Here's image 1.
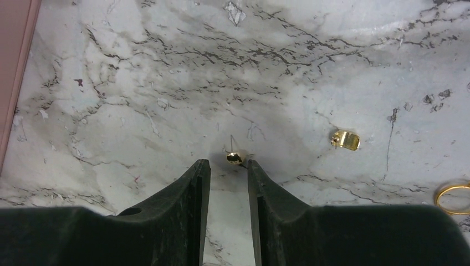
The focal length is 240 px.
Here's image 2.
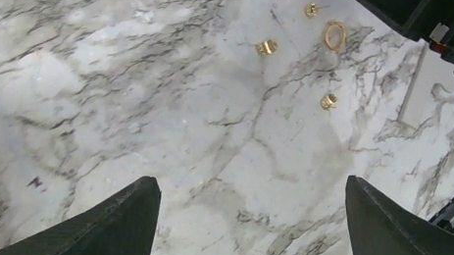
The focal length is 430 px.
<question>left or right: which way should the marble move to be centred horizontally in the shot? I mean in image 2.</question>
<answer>right</answer>
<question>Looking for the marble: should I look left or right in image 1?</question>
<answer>left</answer>
